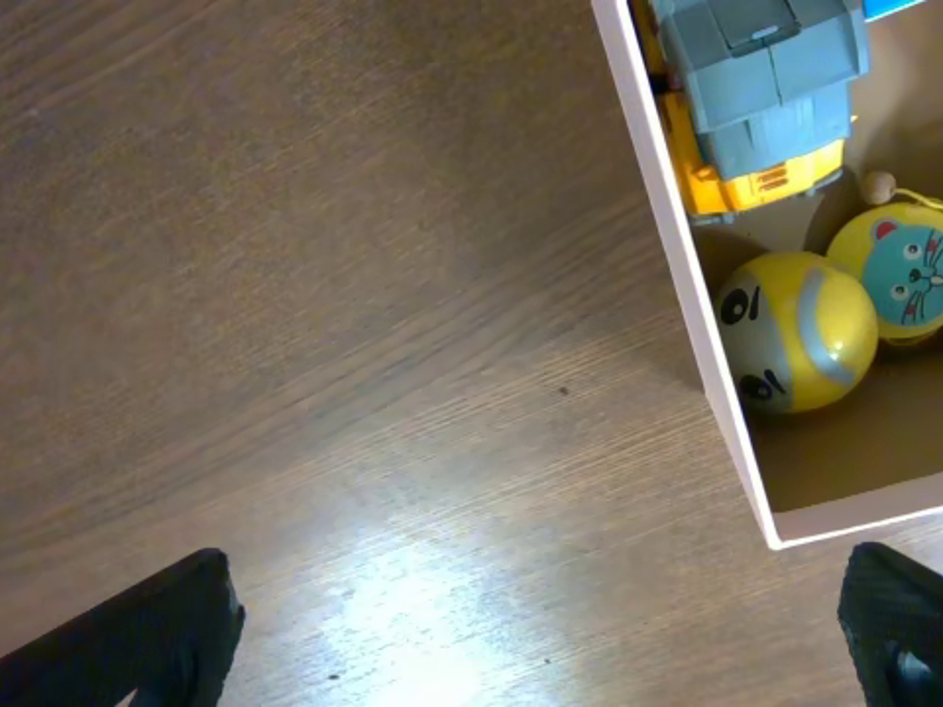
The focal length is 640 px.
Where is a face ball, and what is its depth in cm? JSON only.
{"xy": [800, 332], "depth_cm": 20.6}
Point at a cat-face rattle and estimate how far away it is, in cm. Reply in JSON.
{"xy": [902, 277], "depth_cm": 22.7}
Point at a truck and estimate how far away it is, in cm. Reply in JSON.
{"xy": [761, 89], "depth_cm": 16.2}
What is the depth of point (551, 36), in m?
0.23
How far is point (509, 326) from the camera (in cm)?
27.3
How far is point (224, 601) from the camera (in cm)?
9.3
